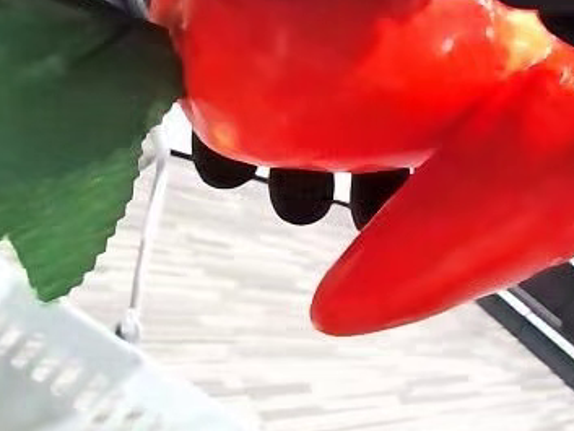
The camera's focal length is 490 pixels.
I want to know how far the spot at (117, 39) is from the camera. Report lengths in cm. Maybe 8.8cm.
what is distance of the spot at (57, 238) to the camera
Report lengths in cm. Looks like 12.2cm.
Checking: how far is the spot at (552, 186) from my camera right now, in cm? Around 8.5cm.
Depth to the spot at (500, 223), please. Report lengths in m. I'd say 0.088m.
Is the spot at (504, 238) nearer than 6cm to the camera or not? no
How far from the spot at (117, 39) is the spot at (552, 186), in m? I get 0.082m.
